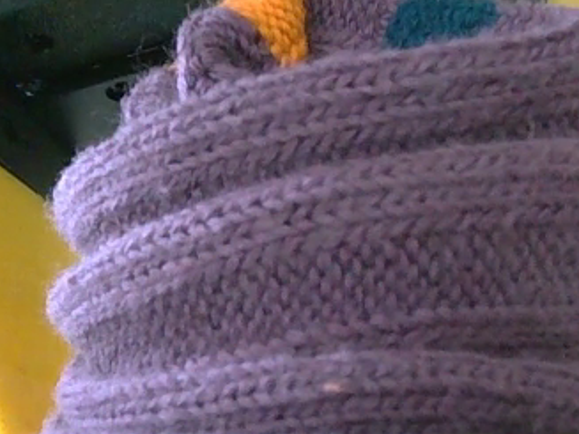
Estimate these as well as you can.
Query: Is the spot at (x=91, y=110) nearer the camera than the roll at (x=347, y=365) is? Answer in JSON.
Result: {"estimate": false}
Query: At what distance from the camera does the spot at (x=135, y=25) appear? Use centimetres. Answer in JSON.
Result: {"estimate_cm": 13.0}
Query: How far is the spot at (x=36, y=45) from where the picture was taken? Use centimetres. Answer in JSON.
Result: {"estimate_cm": 12.9}
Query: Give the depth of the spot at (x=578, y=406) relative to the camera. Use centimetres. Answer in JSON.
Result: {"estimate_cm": 4.7}
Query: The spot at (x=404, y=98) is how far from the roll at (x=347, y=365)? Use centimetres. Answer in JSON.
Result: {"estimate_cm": 1.9}
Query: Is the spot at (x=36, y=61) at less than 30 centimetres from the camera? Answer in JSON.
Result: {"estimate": true}
